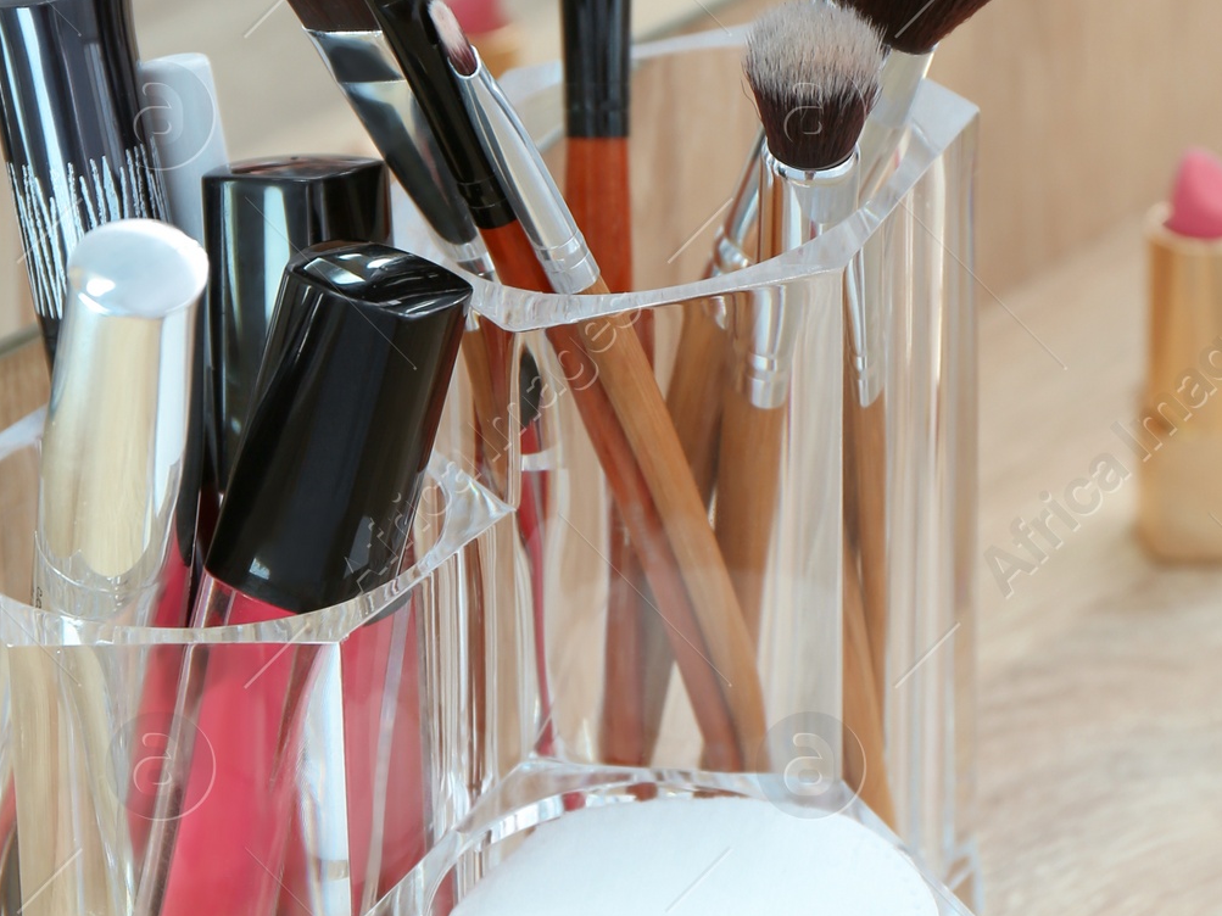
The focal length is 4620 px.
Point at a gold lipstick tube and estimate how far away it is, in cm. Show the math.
Position in the image: (1205, 401)
Edge pixels: (1205, 240), (1205, 562)
Apparent size = 562 − 240 = 322 px
Actual size ≈ 5.0 cm
Depth = focal length × actual size ÷ apparent size = 4620 × 5.0 ÷ 322 = 71.7 cm
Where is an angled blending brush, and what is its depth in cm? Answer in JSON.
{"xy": [558, 269], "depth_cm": 56.3}
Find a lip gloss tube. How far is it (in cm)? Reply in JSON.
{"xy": [261, 697], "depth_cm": 55.4}
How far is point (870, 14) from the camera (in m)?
0.572
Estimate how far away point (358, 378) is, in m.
0.526
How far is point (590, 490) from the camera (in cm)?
58.0
